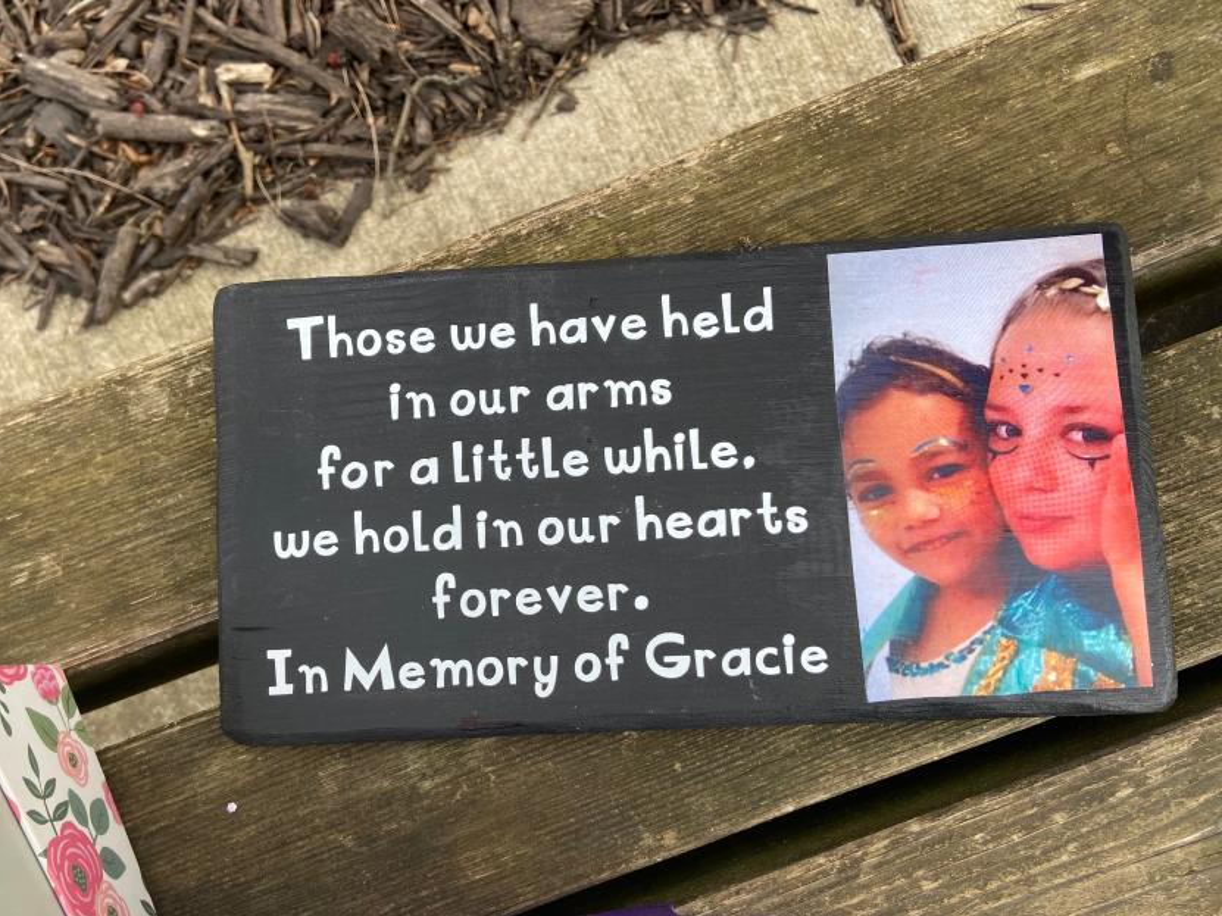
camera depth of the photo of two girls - 392 mm.
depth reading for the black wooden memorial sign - 395 mm.
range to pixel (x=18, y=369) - 518 mm.
